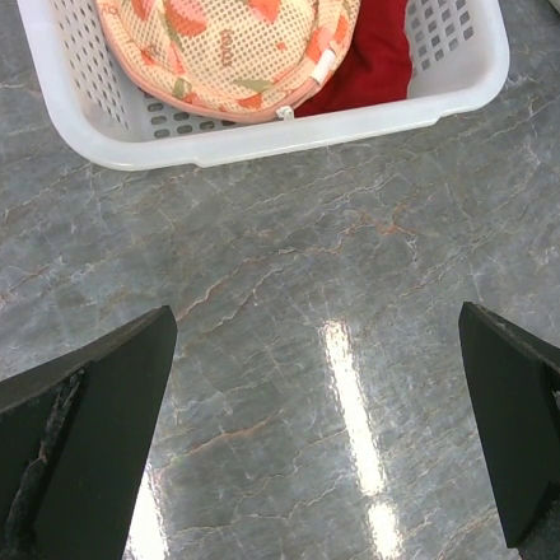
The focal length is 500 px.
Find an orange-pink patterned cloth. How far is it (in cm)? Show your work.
Location: (233, 35)
Opposite edges: (107, 35), (350, 35)
Span in the image = 350 - 107 = 243 px
True span: about 15.7 cm
Depth = focal length * true span / span in the image = 500 * 15.7 / 243 = 32.3 cm
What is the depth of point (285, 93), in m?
0.327
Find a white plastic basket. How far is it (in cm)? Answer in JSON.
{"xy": [78, 98], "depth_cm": 24.4}
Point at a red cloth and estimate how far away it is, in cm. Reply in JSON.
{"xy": [372, 75], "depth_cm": 34.4}
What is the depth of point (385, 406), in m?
0.372
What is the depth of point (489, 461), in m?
0.124
